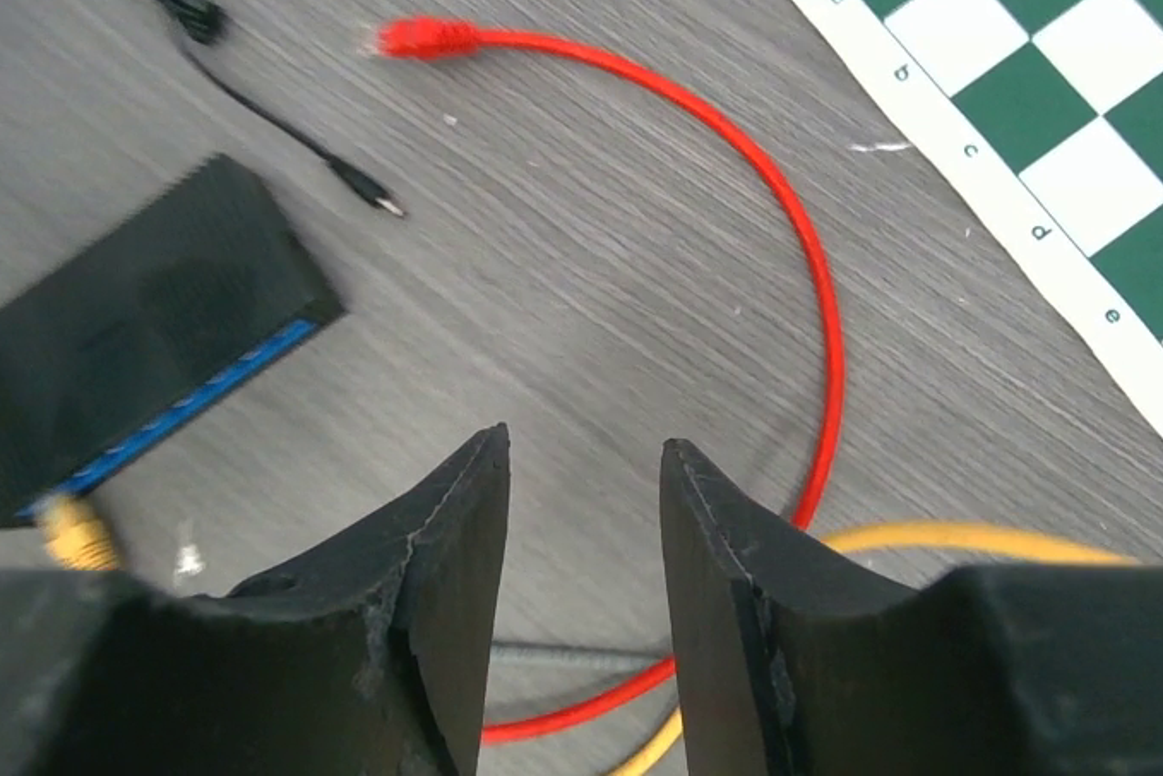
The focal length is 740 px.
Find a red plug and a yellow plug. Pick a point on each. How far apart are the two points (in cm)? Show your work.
Red plug: pixel (418, 38), depth ≈ 27.1 cm
Yellow plug: pixel (81, 543), depth ≈ 25.4 cm
Offset across the image ≈ 21.4 cm
Depth offset = 27.1 - 25.4 = 1.7 cm
Total distance = sqrt(offset across the image^2 + depth offset^2) = sqrt(21.4^2 + 1.7^2) = 21.5 cm
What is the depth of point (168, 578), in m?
0.267
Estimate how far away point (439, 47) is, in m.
0.273
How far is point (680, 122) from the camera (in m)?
0.273
